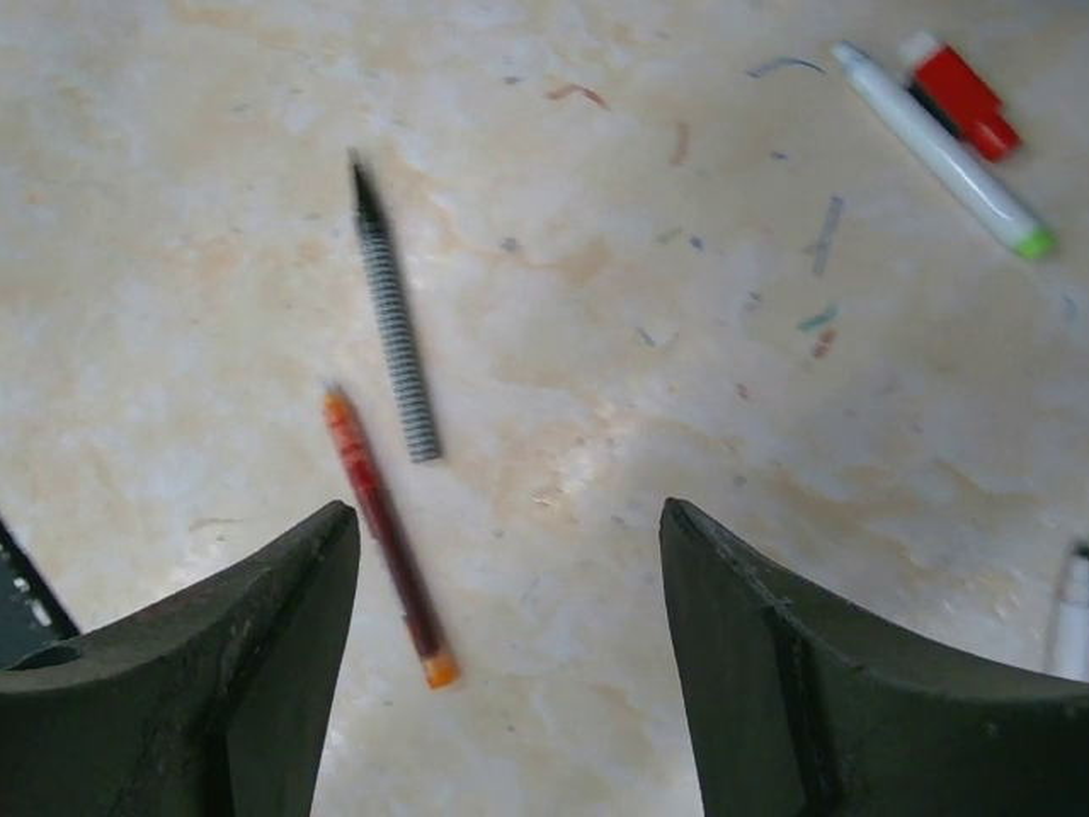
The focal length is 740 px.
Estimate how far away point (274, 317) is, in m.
0.294
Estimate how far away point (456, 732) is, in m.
0.268
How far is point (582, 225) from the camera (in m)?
0.248
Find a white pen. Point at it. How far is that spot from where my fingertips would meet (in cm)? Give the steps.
Where the fingertips would meet: pixel (509, 515), depth ≈ 14.9 cm
White pen: pixel (987, 199), depth ≈ 19.9 cm
Ahead = object depth - fingertip depth = 19.9 - 14.9 = 5.0 cm
Right of the fingertips ≈ 12.9 cm
Down from the fingertips ≈ -7.9 cm
Straight-line distance = √(ahead² + right² + down²) = √(5.0² + 12.9² + (-7.9)²) = 15.9 cm
